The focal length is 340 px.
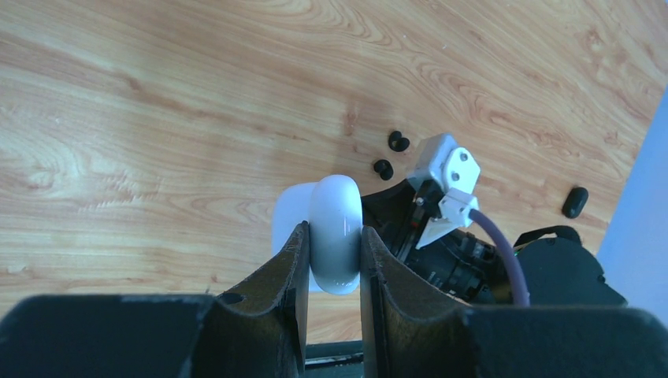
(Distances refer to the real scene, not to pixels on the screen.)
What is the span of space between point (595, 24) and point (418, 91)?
15.58 inches

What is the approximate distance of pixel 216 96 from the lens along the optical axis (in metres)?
0.307

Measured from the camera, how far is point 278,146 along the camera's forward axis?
348 mm

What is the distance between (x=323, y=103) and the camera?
0.361 m

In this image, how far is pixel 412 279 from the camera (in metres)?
0.090

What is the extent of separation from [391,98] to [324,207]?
0.294 meters

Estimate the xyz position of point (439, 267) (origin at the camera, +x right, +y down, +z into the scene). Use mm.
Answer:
(82, 62, 279)

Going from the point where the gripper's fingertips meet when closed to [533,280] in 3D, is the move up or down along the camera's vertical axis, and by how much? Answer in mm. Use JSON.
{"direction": "down", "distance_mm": 38}

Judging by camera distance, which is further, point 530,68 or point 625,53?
point 625,53

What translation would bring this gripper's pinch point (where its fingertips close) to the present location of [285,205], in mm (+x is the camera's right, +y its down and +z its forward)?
(-26, -11, 20)

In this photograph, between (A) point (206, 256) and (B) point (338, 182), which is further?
(A) point (206, 256)

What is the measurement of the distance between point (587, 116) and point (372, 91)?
49.1cm

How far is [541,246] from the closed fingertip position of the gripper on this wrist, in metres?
0.148

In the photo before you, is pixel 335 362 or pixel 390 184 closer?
pixel 390 184

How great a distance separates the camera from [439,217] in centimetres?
23.6

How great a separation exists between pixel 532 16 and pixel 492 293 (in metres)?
0.429

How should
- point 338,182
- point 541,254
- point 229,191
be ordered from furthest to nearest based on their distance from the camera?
1. point 229,191
2. point 541,254
3. point 338,182

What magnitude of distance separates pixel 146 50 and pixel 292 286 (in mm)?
274

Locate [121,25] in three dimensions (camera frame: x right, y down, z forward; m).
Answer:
(-0.169, -0.129, 0.260)

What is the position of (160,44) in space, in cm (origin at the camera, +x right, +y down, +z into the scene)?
(-14.7, -12.1, 27.6)

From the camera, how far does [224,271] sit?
355 millimetres

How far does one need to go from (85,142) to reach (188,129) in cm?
7.8

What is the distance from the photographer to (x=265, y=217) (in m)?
0.362

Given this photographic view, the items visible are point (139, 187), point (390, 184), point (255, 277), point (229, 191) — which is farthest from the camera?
point (390, 184)

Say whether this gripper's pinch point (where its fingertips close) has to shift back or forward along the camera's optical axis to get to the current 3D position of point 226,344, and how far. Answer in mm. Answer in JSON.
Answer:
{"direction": "back", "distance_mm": 107}

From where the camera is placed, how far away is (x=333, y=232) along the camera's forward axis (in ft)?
0.450

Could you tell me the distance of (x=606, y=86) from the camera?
2.086 feet
